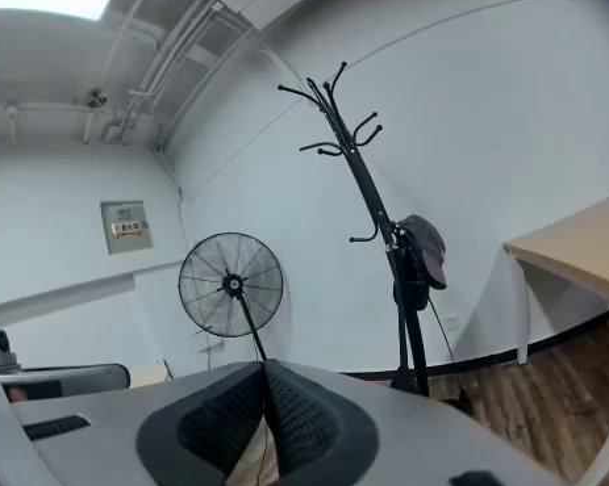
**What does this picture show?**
A tilted view of a white-walled room with a large black fan, a coat rack holding a cap, a light wooden-topped table, and a gripper's dark textured fingers in the foreground.

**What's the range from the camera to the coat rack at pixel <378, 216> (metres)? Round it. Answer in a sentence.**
It's roughly 0.8 m from the lens.

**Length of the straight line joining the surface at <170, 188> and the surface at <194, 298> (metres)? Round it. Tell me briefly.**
1.7 m

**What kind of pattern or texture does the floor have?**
Wood-grain planks

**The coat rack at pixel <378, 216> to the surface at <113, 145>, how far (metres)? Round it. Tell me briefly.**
Best guess: 3.0 m.

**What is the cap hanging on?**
The black coat rack

